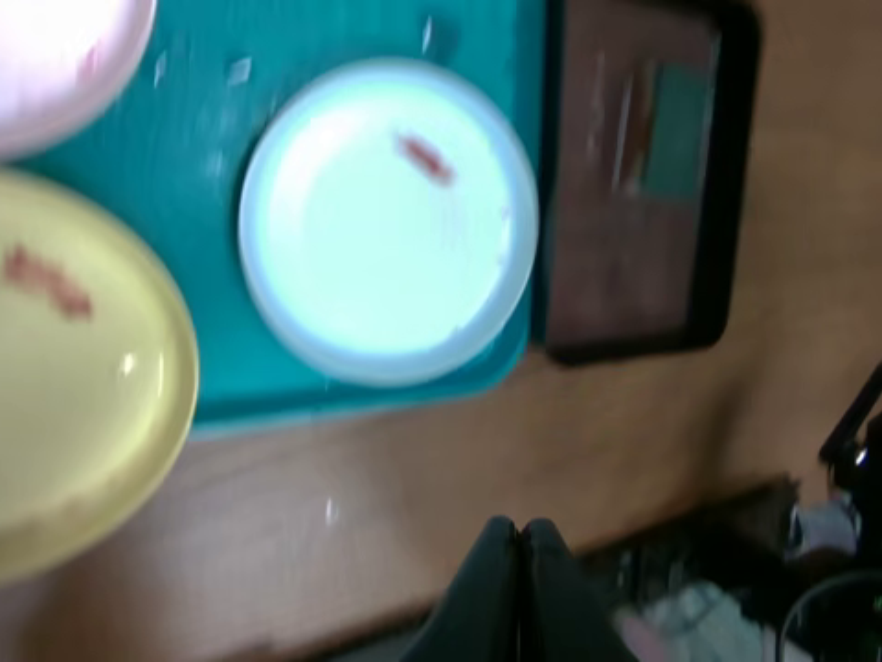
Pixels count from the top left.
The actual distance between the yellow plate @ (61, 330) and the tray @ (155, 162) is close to 9.3 centimeters.
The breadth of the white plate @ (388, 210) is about 18.5 centimeters.
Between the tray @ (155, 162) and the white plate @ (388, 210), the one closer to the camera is the tray.
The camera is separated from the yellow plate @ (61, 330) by 28.6 centimeters.
